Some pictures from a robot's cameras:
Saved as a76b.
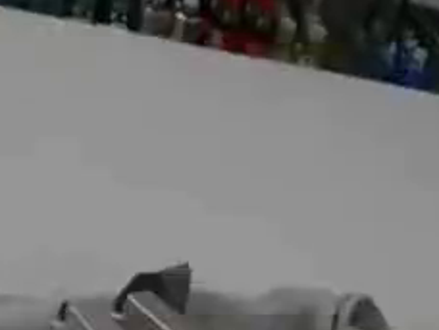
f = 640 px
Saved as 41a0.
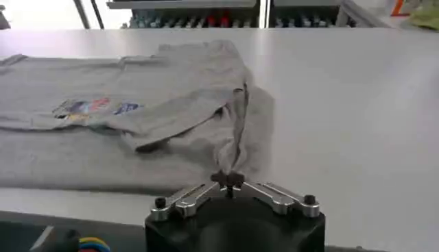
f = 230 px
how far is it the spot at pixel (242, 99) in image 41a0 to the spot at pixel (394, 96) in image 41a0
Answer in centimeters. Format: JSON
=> {"answer_cm": 25.2}
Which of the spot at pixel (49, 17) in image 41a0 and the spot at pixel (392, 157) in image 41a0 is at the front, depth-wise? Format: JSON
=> {"answer": "spot at pixel (392, 157) in image 41a0"}
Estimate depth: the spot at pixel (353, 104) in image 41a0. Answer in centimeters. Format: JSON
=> {"answer_cm": 35.3}
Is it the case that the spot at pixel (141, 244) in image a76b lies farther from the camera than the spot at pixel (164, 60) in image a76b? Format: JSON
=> {"answer": false}
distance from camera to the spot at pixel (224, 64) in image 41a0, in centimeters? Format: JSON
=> {"answer_cm": 46.1}
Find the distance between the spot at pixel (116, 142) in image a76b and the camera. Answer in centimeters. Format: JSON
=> {"answer_cm": 43.3}
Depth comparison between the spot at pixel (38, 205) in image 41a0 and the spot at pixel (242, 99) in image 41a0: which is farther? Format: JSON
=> {"answer": "spot at pixel (242, 99) in image 41a0"}
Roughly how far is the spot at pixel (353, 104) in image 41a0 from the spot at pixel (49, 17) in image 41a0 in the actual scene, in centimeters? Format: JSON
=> {"answer_cm": 276.6}
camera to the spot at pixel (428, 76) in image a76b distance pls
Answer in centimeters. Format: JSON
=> {"answer_cm": 148.0}
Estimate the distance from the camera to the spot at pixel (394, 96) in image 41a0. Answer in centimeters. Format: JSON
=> {"answer_cm": 36.9}
